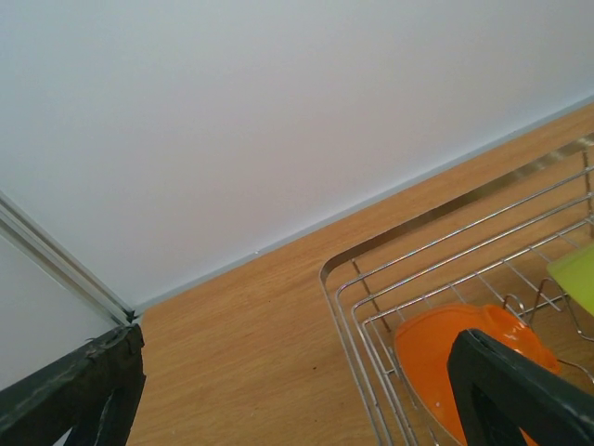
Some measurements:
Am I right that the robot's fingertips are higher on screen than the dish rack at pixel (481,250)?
no
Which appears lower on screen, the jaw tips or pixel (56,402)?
pixel (56,402)
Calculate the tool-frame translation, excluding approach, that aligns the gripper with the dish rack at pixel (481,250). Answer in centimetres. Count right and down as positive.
21.2, 14.3
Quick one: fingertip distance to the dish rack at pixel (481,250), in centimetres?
39.0
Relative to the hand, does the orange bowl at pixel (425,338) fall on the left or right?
right
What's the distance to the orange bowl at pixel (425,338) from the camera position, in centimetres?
24.9
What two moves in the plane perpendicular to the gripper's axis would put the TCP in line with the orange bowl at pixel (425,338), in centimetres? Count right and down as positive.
8.8, 11.0
